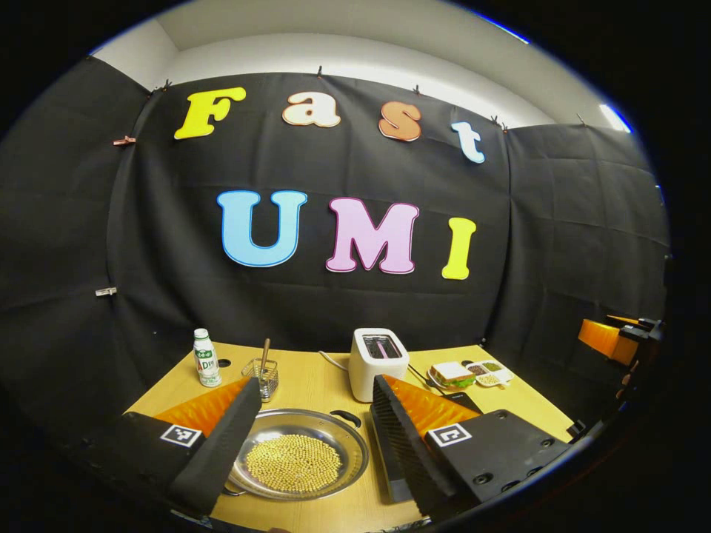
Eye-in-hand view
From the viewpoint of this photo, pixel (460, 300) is 41 inches away.
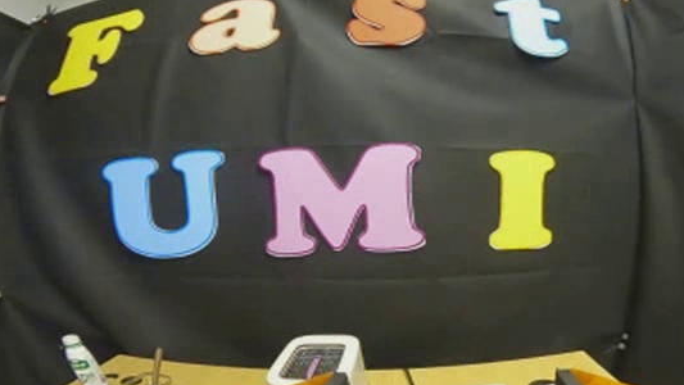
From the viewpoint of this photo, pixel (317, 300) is 32 inches away.
